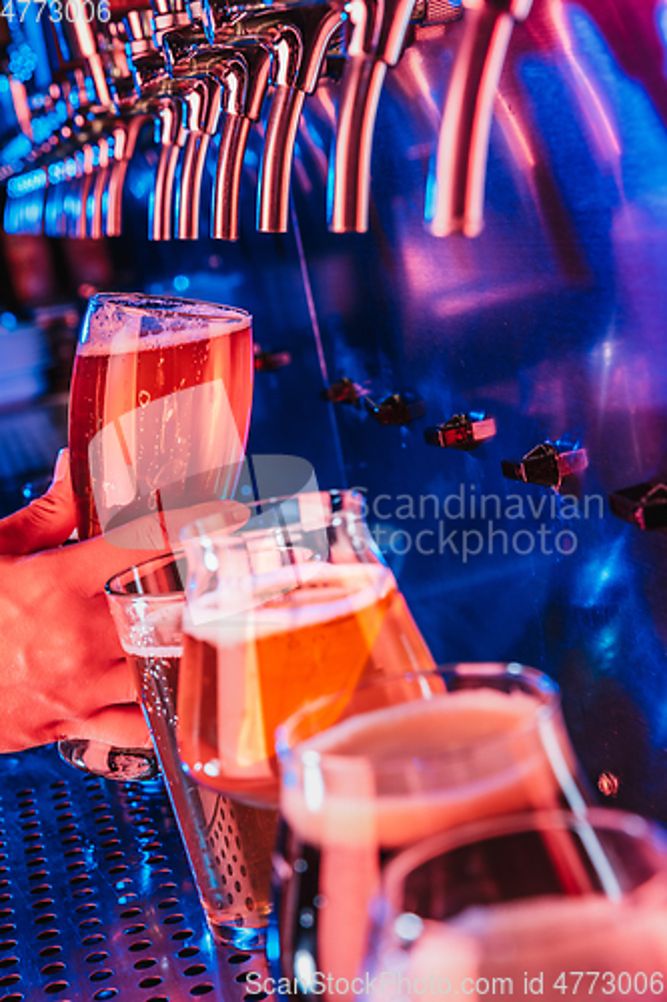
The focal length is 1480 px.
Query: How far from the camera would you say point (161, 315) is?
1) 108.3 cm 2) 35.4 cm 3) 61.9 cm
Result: 3)
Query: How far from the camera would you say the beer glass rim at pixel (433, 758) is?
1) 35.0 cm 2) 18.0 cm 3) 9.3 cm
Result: 1)
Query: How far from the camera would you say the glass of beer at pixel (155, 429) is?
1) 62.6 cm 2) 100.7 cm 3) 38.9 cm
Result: 1)
